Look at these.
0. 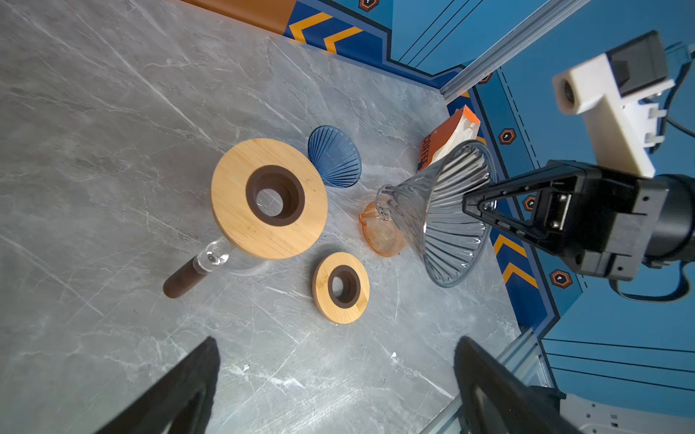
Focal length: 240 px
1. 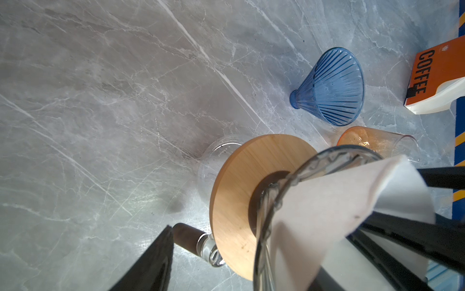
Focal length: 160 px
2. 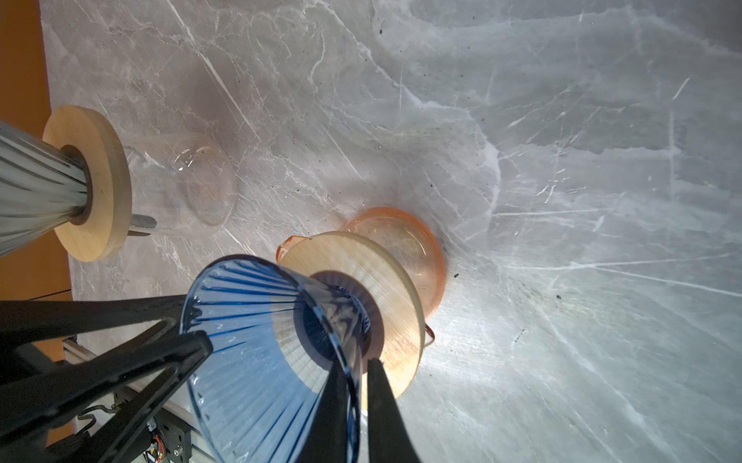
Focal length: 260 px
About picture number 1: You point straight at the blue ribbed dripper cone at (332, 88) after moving 17 cm to the right and 4 cm up.
